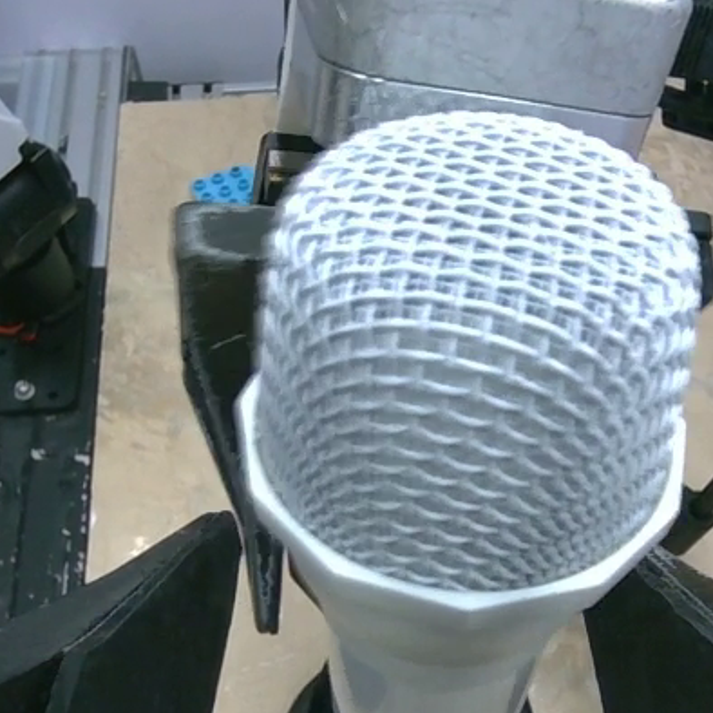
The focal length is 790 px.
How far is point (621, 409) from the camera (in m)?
0.069
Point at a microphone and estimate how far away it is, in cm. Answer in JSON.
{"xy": [464, 424], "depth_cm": 6.7}
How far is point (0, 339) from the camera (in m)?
0.570
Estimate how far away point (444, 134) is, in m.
0.073
